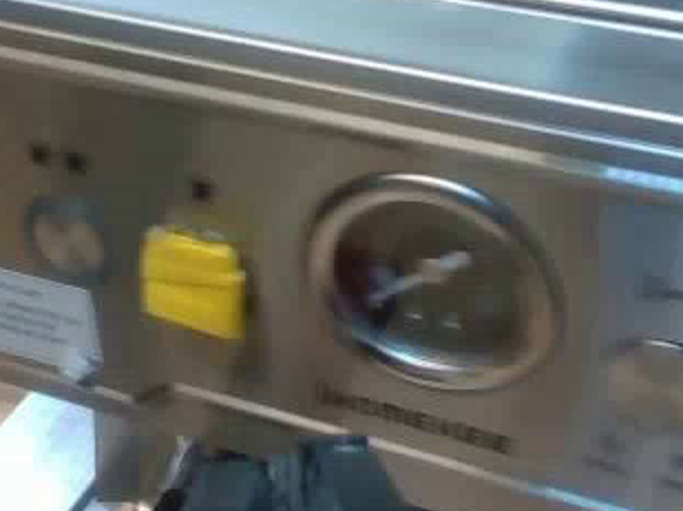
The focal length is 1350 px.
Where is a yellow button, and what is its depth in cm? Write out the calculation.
Location: (193, 279)
Edge pixels: (141, 272), (245, 295)
Size in pixels = √((245 − 141)² + (295 − 272)²) = 107 px
Actual size ≈ 2.1 cm
Depth = focal length × actual size / size in pixels = 1350 × 2.1 / 107 = 26.5 cm
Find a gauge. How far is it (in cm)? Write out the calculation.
Location: (425, 268)
Edge pixels: (334, 198), (538, 364)
Size in pixels = √((538 − 334)² + (364 − 198)²) = 263 px
Actual size ≈ 4.6 cm
Depth = focal length × actual size / size in pixels = 1350 × 4.6 / 263 = 23.6 cm
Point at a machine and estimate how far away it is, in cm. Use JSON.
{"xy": [233, 74], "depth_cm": 22.6}
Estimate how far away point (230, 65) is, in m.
0.227
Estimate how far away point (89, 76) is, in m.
0.240
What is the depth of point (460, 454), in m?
0.257
